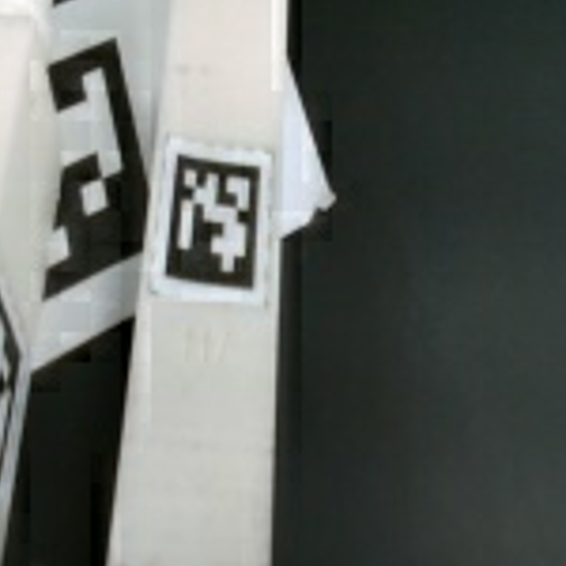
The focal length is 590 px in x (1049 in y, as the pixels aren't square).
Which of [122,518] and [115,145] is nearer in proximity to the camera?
[122,518]

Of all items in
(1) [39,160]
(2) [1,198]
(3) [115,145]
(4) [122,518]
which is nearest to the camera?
(4) [122,518]

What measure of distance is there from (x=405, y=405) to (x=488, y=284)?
35 mm

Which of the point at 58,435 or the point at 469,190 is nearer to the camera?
the point at 58,435

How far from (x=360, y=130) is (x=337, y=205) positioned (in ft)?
0.062

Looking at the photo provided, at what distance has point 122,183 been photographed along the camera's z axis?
17.6 centimetres

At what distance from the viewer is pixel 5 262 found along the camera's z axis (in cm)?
13.7

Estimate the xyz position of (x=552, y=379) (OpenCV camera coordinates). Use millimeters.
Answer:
(74, 15, 164)

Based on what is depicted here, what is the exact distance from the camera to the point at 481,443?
0.156 m

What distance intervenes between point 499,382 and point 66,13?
14.8cm

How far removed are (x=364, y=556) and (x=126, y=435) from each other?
6.2cm

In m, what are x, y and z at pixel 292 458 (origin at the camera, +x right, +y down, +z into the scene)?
(0.002, 0.025, 0.152)

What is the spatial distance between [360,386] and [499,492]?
0.126 ft

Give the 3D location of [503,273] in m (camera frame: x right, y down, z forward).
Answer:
(0.064, -0.001, 0.174)

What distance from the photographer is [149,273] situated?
129mm

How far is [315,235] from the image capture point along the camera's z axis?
174 millimetres

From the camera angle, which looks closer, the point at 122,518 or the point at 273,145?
the point at 122,518

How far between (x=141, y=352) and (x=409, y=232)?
0.287 ft

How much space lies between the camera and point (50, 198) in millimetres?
166

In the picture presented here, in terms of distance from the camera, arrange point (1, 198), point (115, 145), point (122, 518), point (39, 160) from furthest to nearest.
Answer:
point (115, 145) → point (39, 160) → point (1, 198) → point (122, 518)

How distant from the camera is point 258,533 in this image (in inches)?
4.41

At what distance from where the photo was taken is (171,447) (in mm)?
116

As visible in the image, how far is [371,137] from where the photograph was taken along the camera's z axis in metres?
0.187
